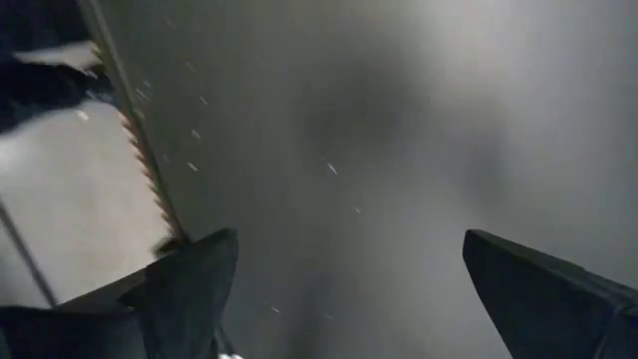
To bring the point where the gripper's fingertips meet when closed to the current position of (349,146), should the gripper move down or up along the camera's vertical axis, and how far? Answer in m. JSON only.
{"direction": "up", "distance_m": 0.038}

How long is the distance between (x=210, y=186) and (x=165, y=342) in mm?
145

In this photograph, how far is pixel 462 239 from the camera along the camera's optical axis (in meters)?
0.180

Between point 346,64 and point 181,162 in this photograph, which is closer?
point 346,64

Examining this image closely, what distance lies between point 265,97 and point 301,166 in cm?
4.3

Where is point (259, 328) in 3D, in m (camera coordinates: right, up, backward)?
(-0.045, -0.108, -0.240)

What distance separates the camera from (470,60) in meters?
0.148

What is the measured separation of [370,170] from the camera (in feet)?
0.581

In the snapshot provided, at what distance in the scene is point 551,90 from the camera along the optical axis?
145 mm

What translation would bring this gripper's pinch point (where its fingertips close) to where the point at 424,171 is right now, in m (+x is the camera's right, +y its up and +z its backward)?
(0.045, 0.025, -0.062)

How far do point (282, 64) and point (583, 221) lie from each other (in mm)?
173

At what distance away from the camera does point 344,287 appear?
209 mm

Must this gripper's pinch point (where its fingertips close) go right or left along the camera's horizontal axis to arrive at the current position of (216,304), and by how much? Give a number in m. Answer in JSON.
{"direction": "left", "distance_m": 0.040}

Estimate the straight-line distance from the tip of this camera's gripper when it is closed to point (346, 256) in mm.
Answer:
95

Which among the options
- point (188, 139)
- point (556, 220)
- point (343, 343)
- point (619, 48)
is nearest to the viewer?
point (619, 48)

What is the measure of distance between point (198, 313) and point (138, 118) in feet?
0.529

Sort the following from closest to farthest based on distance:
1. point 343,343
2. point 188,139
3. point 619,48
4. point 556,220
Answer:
point 619,48
point 556,220
point 188,139
point 343,343

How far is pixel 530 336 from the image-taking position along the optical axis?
0.077 meters

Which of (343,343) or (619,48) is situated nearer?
(619,48)

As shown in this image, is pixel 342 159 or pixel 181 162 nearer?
pixel 342 159

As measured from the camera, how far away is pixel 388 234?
189mm

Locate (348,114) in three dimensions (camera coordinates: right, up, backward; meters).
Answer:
(0.015, 0.036, -0.169)

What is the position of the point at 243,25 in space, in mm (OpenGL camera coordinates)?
(-39, 81, -165)

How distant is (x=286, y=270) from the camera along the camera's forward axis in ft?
0.705

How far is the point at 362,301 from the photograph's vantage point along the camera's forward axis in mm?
210

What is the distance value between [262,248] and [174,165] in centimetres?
7.8

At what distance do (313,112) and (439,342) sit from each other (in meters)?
0.166
